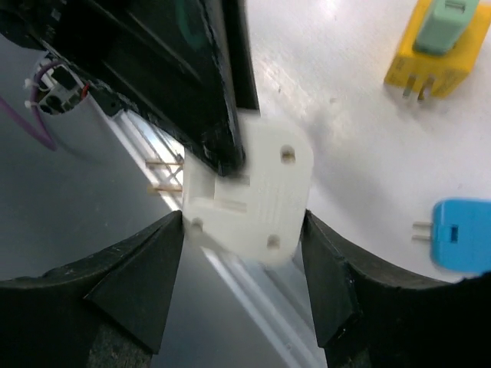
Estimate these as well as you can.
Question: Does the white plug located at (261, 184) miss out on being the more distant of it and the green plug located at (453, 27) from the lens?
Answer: yes

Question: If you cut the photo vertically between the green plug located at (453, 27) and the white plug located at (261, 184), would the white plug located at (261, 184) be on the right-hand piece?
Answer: no

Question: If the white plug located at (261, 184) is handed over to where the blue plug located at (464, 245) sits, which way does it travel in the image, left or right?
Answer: right

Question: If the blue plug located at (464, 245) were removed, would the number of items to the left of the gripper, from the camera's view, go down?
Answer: no

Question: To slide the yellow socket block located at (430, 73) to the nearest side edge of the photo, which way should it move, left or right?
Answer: right

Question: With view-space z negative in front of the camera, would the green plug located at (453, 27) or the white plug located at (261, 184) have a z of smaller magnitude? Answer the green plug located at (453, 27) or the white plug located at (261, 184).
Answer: the white plug

